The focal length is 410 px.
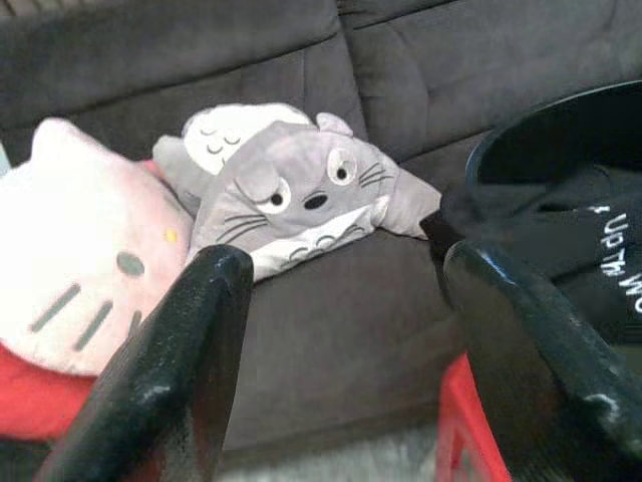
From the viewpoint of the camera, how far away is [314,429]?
674mm

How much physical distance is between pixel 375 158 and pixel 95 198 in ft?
1.432

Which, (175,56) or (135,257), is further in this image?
(175,56)

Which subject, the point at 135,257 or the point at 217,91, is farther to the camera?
the point at 217,91

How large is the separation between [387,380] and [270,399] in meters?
0.178

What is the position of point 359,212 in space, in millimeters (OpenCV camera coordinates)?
(58, -43, 670)

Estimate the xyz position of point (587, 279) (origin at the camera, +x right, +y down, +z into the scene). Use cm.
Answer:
(13.2, 2.1, 20.1)

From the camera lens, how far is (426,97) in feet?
2.955

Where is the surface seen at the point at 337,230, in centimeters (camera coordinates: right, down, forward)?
(2.2, -1.3, 65.9)

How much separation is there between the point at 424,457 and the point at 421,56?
0.839 m

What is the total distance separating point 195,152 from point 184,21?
13.90 inches

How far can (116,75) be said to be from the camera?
2.865 ft

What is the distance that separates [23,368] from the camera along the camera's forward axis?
0.515 m

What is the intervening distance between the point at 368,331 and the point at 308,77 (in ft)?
1.914

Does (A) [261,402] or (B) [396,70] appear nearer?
(A) [261,402]

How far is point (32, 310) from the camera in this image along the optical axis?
472mm

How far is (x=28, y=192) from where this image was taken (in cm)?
53.3

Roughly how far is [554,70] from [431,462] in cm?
86.5

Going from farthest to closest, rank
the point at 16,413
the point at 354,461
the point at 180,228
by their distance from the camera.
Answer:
1. the point at 354,461
2. the point at 180,228
3. the point at 16,413

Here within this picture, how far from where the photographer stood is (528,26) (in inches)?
34.39

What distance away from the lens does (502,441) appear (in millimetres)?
78

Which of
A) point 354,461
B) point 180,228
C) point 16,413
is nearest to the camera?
point 16,413

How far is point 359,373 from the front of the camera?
601 millimetres
